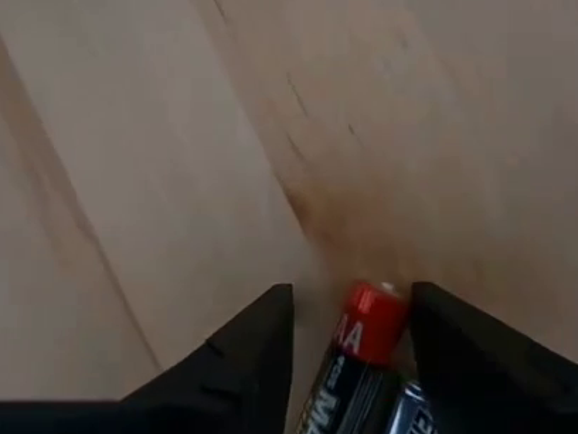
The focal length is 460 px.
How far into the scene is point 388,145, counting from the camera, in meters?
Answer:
0.103 m
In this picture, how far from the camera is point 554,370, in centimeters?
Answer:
6.3 cm
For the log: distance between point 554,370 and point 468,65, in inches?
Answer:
2.6 in
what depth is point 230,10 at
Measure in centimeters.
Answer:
10.5 cm
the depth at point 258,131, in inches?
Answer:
4.1 in
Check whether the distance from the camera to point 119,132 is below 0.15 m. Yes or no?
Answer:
yes
